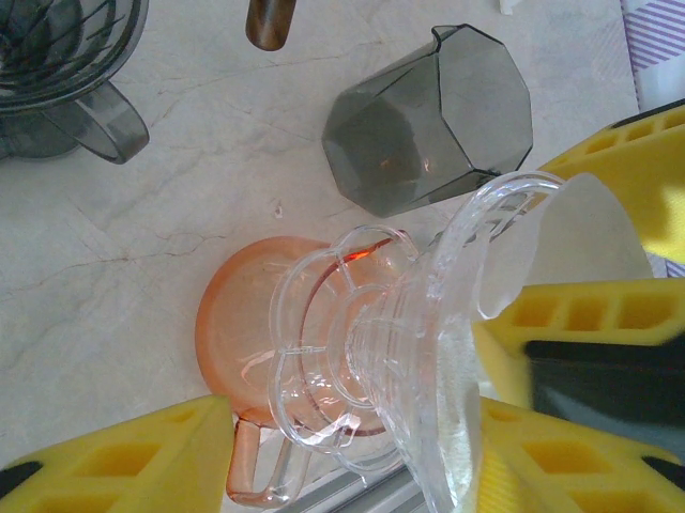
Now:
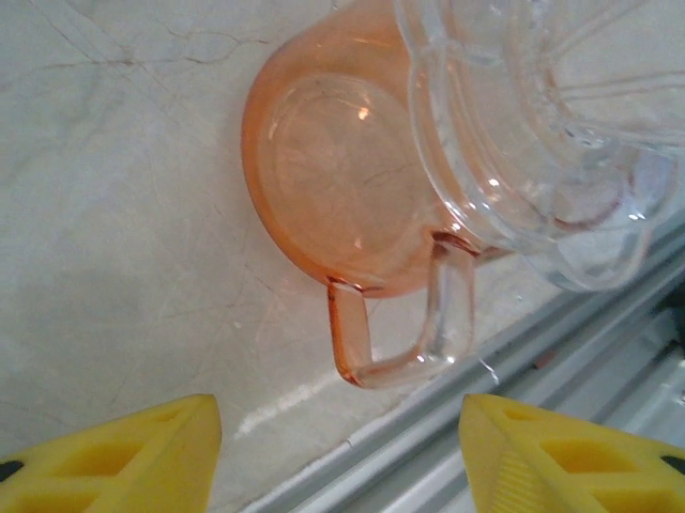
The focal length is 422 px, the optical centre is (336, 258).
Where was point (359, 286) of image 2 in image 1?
[258, 424]
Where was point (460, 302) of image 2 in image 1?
[296, 467]
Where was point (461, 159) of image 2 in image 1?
[287, 410]
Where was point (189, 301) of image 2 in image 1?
hidden
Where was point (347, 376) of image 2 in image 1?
[231, 497]
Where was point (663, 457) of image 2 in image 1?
on the gripper
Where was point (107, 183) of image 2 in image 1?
[98, 342]
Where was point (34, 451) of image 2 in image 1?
on the gripper
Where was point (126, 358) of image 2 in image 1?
hidden
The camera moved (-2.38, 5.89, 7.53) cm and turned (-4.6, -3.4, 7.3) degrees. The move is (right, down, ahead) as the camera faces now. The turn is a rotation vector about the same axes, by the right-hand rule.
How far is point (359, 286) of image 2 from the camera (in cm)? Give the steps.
Same point in image 1: (258, 424)
Lens distortion: small
Corrected for the turn = (258, 424) rotated by (4.6, 3.4, -7.3) degrees = (304, 392)
Disparity in y = 392 - 286 = 106 px
Pixels from centre = 392 - 258 = 134 px
Depth = (focal length * move down - pixels from centre * move ahead) / disparity = (422 * 5.89 - 134 * 7.53) / 106 = (2485.58 - 1009.02) / 106 = 1476.56 / 106 = 13.9 cm
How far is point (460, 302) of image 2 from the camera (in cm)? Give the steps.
Same point in image 1: (296, 467)
Lens distortion: small
Corrected for the turn = (296, 467) rotated by (4.6, 3.4, -7.3) degrees = (346, 428)
Disparity in y = 428 - 302 = 126 px
Pixels from centre = 428 - 258 = 170 px
Depth = (focal length * move down - pixels from centre * move ahead) / disparity = (422 * 5.89 - 170 * 7.53) / 126 = (2485.58 - 1280.1) / 126 = 1205.48 / 126 = 9.6 cm
